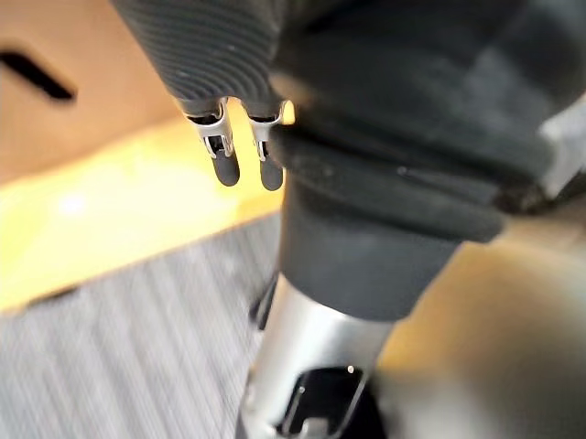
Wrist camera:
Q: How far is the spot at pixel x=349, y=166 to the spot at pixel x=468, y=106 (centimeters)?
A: About 2.4 cm.
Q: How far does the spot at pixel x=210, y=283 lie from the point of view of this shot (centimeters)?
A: About 58.3 cm.
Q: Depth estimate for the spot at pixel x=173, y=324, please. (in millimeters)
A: About 572 mm.
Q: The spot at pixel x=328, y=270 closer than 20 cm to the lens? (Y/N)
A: Y.
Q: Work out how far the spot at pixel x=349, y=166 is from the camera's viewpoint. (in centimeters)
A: About 6.1 cm.
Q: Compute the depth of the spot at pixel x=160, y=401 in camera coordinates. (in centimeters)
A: About 56.0 cm.
